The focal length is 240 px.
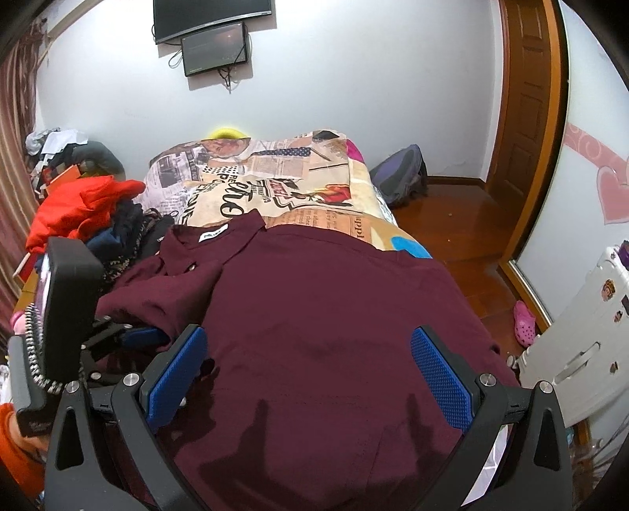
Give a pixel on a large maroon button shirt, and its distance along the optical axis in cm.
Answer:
[334, 334], 20.9 cm

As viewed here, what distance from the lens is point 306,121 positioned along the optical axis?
4.476 ft

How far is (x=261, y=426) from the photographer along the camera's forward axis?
141 millimetres

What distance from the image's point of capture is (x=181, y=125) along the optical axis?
1.26 meters

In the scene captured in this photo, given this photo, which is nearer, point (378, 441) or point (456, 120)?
point (378, 441)

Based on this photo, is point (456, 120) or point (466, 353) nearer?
point (466, 353)

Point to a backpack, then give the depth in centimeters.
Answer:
[405, 177], 134.1 centimeters

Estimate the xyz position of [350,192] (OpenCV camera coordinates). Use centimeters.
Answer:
(12.5, -19.1, 65.7)

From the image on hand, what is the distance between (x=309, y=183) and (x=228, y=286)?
489 mm

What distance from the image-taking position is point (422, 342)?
9.6 centimetres

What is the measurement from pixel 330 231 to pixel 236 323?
20.0cm

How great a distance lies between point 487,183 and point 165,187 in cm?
227.8

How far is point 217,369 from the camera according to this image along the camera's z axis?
0.18 m

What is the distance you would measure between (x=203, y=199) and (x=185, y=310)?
346 millimetres

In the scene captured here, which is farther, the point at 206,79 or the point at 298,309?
the point at 206,79

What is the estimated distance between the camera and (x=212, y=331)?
220mm

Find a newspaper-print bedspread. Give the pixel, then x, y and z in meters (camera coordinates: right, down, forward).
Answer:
[275,189], at (-0.080, -0.184, 0.608)

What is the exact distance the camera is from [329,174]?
71.5 centimetres

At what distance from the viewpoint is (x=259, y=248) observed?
1.098 feet

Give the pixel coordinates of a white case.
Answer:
(582, 334)

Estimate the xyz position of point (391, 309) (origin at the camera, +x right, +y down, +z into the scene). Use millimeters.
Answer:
(91, 53, 244)
